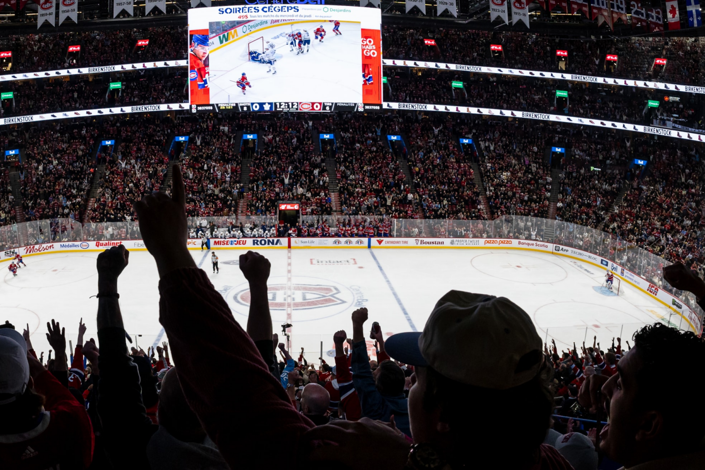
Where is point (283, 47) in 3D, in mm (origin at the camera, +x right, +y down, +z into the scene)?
(-3562, -9454, 35482)

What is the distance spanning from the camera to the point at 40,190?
37.7m

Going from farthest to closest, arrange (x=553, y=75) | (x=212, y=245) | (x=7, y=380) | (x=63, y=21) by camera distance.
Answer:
(x=553, y=75), (x=212, y=245), (x=63, y=21), (x=7, y=380)

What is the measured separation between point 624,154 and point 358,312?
134ft

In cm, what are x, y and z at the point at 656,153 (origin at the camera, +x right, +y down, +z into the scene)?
(1688, -446, 4078)

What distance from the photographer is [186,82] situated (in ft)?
147

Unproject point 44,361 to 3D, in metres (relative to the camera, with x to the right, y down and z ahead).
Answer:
(-8.13, 3.34, 17.39)

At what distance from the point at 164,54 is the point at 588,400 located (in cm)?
4326

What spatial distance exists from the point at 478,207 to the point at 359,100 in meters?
9.29

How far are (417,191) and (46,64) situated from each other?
77.1ft

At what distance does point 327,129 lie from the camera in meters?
44.7

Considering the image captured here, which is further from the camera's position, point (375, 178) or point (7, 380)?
point (375, 178)

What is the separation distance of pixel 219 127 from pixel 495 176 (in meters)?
17.2

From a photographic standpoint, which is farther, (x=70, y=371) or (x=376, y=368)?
(x=70, y=371)

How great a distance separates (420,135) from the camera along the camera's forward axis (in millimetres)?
45054

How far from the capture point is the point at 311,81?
35.7m

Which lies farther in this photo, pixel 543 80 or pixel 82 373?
pixel 543 80

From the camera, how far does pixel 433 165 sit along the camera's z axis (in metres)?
42.4

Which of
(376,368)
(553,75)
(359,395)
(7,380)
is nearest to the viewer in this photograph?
(7,380)

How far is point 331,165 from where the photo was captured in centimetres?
4212

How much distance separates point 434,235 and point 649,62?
715 inches

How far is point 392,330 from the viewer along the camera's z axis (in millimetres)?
22366

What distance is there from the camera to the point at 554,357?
14482 mm
